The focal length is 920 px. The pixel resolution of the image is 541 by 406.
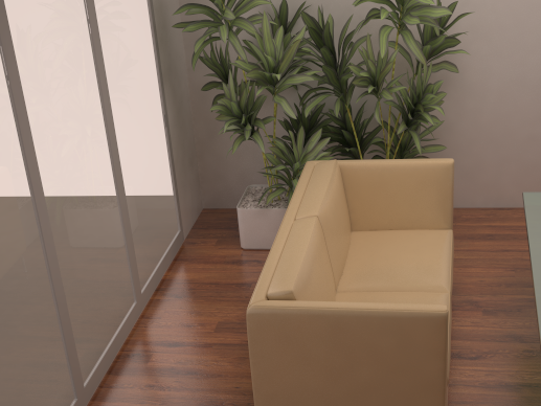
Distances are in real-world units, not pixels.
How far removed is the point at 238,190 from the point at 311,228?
7.90 feet

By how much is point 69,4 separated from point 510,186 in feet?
11.3

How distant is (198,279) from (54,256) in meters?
1.74

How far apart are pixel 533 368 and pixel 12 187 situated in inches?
110

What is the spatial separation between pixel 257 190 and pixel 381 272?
176 cm

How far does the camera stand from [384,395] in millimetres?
4111

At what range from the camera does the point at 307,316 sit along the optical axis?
13.2ft

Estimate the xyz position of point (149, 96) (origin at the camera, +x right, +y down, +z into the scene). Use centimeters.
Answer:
(-77, -67, 587)

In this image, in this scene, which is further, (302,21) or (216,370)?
(302,21)

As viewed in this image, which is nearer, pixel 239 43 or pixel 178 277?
pixel 239 43

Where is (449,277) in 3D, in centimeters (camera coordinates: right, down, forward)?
(94, 40, 499)

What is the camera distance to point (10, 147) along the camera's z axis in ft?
13.1

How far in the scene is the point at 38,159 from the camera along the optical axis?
14.0 ft

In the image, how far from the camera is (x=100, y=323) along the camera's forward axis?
502 centimetres

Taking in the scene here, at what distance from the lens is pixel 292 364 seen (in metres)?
4.14

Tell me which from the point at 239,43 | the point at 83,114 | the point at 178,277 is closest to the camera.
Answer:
the point at 83,114

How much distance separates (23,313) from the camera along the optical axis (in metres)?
4.09

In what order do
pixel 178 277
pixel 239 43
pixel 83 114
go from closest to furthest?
pixel 83 114 → pixel 239 43 → pixel 178 277

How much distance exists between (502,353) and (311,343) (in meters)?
1.42

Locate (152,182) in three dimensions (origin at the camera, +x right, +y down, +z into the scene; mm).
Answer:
(-758, -130, 5911)

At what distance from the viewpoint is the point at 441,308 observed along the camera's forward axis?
12.9 ft

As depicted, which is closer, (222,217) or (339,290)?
(339,290)

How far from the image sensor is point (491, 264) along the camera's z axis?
5.94m
